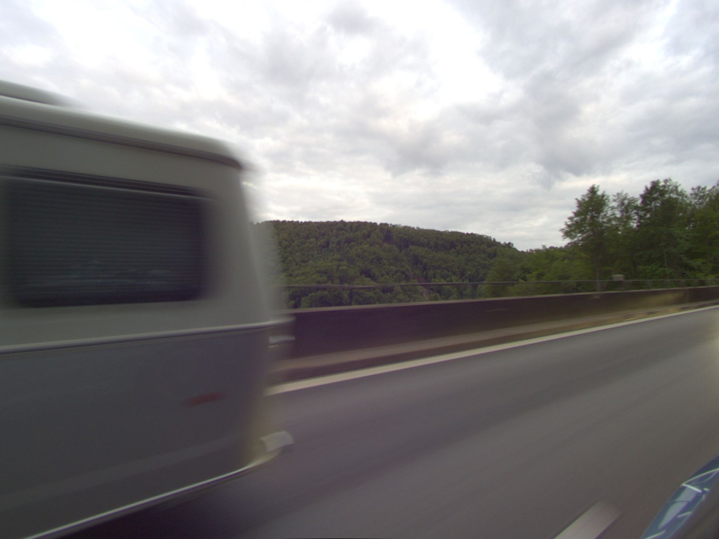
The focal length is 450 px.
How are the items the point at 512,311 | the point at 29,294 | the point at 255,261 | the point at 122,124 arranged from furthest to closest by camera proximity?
1. the point at 512,311
2. the point at 255,261
3. the point at 122,124
4. the point at 29,294

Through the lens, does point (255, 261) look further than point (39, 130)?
Yes

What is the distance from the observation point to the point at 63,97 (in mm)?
1881

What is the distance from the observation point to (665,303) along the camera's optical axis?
62.8 ft

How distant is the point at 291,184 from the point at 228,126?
1.48ft

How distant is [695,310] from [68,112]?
21579mm

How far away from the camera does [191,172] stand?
6.91 feet

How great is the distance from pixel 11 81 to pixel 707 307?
24.4 meters

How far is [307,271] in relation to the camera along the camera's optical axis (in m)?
2.55

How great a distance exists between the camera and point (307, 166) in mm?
2623

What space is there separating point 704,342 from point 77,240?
1170 cm

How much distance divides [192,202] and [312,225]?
2.42ft

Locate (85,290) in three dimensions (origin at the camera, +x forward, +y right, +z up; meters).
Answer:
(1.76, -1.11, -0.08)

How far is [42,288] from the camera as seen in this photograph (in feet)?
5.41

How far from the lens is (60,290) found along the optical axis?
1694 mm

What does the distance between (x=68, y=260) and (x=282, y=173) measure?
114 cm

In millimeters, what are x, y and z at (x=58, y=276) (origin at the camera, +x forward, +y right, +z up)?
(1699, -1187, -28)

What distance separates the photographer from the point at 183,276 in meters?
2.10

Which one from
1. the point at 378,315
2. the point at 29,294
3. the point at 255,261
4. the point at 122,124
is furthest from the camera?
the point at 378,315

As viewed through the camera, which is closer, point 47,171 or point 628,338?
point 47,171

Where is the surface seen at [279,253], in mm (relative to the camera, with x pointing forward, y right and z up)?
(2410, -439, 87)

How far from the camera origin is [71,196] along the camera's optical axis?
1749 mm

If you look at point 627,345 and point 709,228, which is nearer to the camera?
point 627,345
